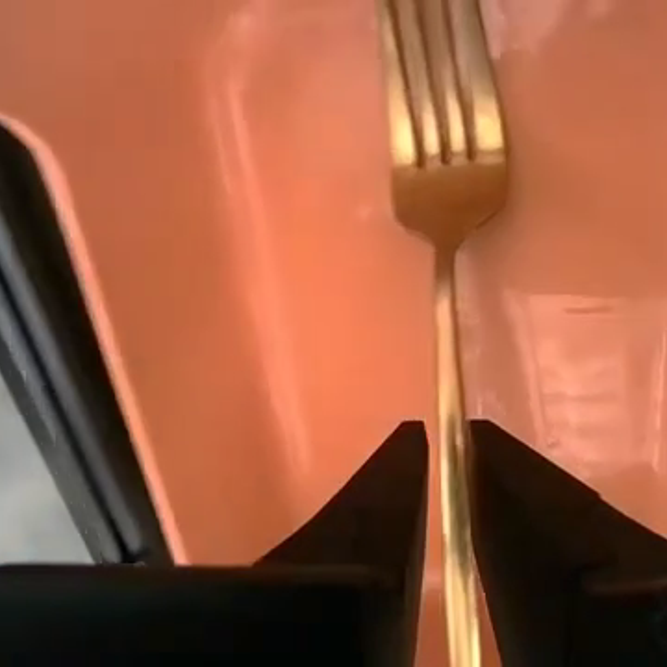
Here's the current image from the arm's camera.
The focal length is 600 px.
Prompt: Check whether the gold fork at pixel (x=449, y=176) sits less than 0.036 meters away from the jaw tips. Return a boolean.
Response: False

